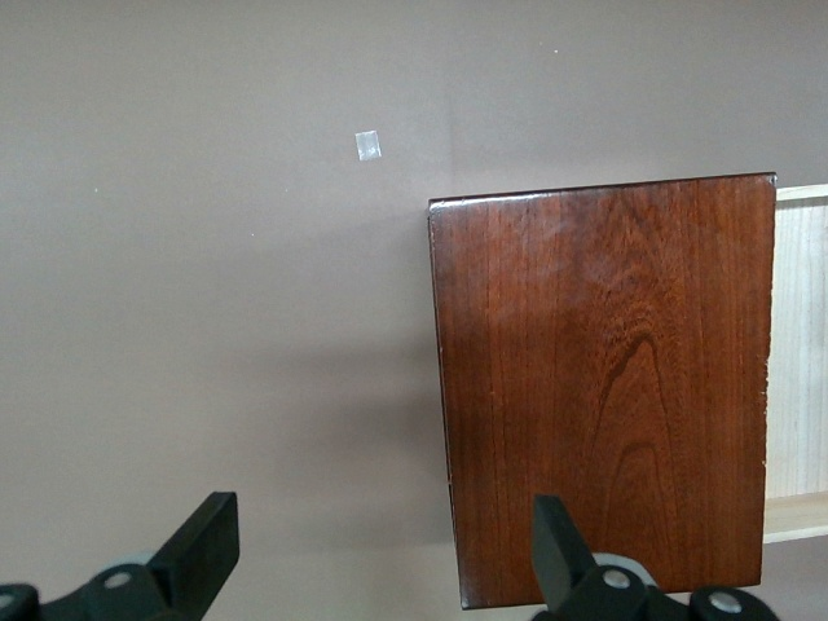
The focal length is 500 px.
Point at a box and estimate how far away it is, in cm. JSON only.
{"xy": [607, 390], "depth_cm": 38.9}
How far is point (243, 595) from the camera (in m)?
0.649
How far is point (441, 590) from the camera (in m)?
0.652
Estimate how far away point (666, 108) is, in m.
0.552
